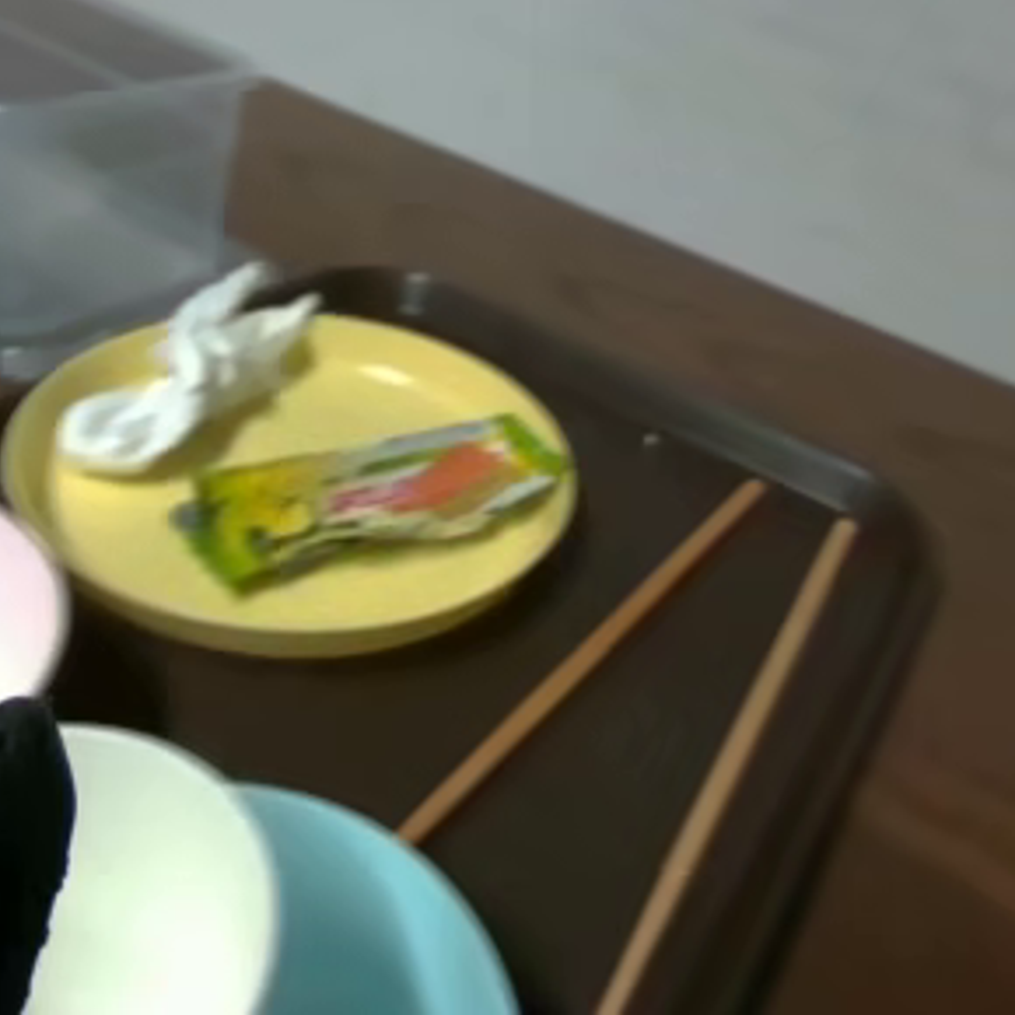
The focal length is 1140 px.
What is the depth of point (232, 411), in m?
0.42
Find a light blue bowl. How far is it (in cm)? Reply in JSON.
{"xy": [386, 946], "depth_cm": 22.0}
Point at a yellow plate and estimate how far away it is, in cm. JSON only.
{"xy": [386, 383], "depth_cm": 45.6}
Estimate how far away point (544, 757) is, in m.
0.31
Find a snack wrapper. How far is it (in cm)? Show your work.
Pixel: (425, 488)
Edge pixels: (186, 537), (563, 463)
Size in the image = sqrt((563 - 186)^2 + (537 - 463)^2) = 384 px
Real size: about 13.0 cm
Depth = focal length * real size / size in the image = 1140 * 13.0 / 384 = 38.6 cm
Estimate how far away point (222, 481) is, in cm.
35.9
